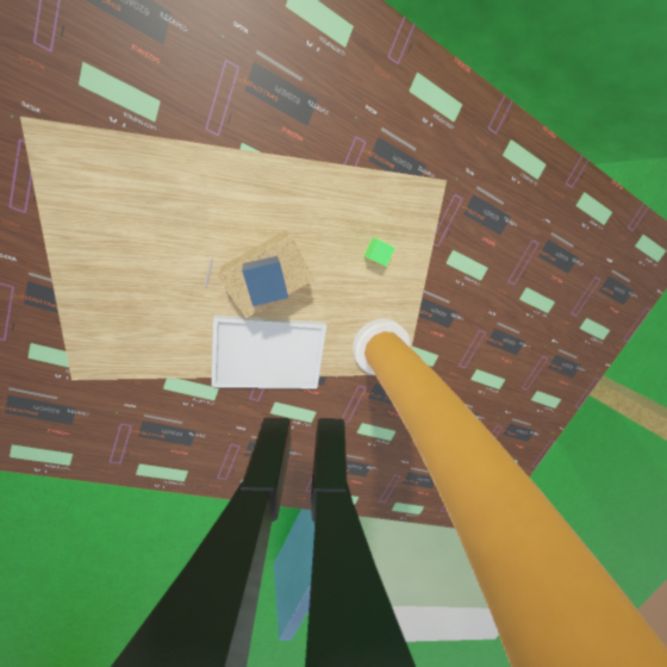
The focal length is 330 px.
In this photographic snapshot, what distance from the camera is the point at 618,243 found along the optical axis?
1.876 ft

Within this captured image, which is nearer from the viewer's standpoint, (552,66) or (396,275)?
(396,275)

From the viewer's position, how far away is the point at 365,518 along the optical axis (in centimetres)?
181.4

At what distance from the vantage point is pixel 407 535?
183.4 cm

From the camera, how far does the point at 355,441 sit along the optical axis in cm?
60.4

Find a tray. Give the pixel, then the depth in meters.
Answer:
[266, 351], 0.493 meters

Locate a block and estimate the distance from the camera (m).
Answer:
(265,280), 0.353 m

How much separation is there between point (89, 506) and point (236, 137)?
5.532 feet

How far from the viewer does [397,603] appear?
1442mm

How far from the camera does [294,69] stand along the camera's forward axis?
0.38 m

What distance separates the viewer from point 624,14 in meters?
0.47

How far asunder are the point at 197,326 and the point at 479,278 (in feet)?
1.43

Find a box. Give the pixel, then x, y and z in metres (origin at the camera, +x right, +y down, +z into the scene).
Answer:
(278, 249), at (-0.064, -0.097, 0.383)

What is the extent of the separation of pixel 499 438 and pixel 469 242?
42.4 centimetres

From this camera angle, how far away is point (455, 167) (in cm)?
46.0

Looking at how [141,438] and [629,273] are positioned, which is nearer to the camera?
[141,438]

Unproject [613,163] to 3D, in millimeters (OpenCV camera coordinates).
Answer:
(1156, -700, 1372)

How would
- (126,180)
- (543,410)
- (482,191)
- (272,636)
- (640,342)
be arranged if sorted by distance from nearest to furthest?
(126,180)
(482,191)
(543,410)
(640,342)
(272,636)

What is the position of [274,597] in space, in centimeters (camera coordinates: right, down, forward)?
(-34.0, 152.0, 191.7)

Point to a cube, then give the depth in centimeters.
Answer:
[379, 251], 44.9 centimeters

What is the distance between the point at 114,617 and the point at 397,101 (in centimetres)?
245.9
